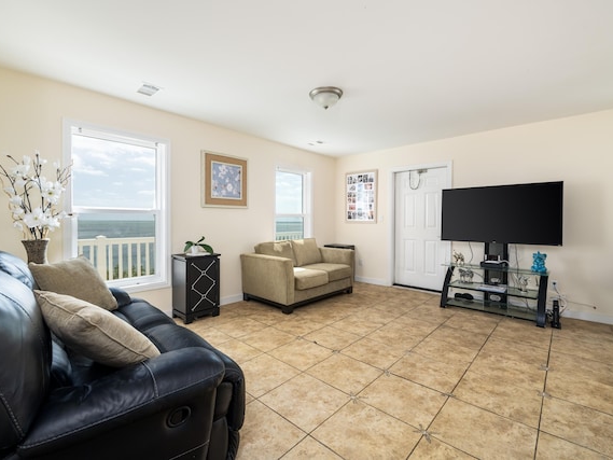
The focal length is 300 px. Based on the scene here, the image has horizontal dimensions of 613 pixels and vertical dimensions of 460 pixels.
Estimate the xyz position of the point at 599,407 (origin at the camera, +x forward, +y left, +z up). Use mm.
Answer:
(1892, -1819, -1105)

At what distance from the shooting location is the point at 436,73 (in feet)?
8.35

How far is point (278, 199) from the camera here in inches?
193

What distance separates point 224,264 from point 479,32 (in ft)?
11.5

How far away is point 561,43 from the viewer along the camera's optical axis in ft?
6.99

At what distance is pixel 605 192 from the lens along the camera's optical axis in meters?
3.40

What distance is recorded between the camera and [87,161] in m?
2.93

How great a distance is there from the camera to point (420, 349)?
8.79ft

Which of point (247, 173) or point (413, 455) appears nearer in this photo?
point (413, 455)

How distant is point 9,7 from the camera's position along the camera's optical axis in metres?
1.72

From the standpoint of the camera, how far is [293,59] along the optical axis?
91.4 inches

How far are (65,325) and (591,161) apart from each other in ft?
16.1

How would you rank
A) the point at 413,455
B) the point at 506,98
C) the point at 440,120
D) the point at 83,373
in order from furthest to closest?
the point at 440,120 > the point at 506,98 > the point at 413,455 > the point at 83,373

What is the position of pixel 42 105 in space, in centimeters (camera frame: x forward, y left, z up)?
(259, 237, 112)

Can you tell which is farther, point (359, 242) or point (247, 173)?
point (359, 242)

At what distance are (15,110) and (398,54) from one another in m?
3.21

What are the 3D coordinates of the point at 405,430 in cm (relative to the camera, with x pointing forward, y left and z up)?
(166, -55, -112)

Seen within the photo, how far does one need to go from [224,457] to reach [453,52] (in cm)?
292

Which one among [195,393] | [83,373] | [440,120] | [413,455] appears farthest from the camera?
[440,120]

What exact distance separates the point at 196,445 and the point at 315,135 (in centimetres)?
389

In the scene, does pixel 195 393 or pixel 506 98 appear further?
pixel 506 98

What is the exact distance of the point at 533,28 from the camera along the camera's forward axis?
197cm

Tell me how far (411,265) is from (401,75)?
10.6 ft
